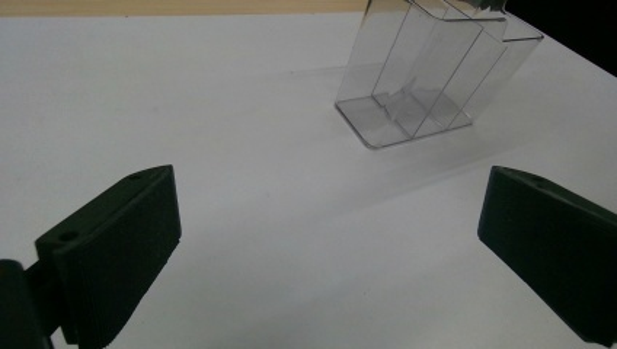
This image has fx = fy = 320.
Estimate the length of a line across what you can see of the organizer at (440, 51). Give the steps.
True size ≈ 13.2 cm
Edges: (345, 74), (512, 74)
Apparent size = 512 - 345 = 167 px
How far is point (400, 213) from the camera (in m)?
0.207
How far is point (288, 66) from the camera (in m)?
0.292
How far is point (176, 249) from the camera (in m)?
0.160
